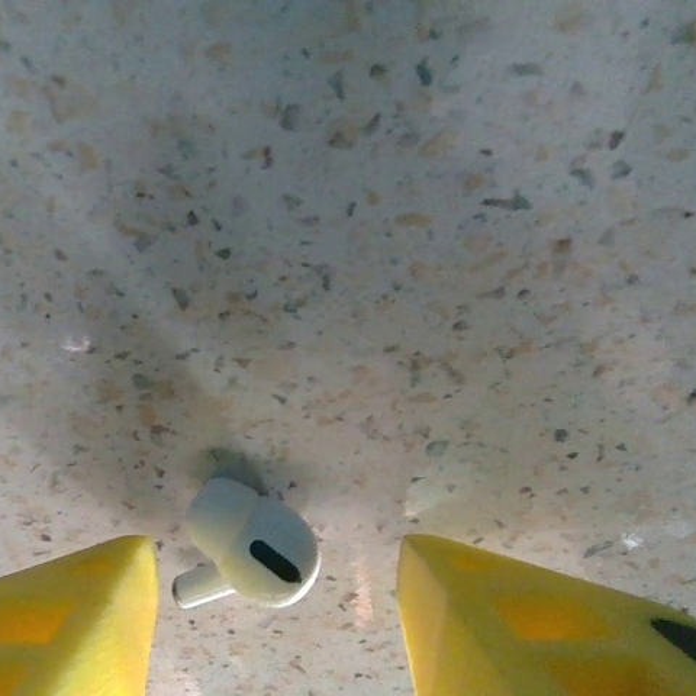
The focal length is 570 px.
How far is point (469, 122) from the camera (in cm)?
6.1
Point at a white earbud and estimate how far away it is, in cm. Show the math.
Position in the image: (253, 550)
Opposite edges: (195, 543), (316, 543)
Size in the image = 316 - 195 = 121 px
Physical size ~ 1.9 cm
Distance = focal length * physical size / size in the image = 570 * 1.9 / 121 = 9.0 cm
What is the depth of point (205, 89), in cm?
6.1
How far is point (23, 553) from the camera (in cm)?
11.0
